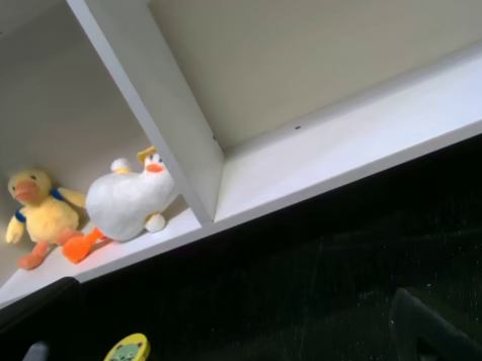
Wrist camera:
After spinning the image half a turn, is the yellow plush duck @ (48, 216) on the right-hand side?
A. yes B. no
A

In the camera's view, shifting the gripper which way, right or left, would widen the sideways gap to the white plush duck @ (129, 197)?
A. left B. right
B

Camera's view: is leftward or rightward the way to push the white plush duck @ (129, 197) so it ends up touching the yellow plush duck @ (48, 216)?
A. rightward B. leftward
B

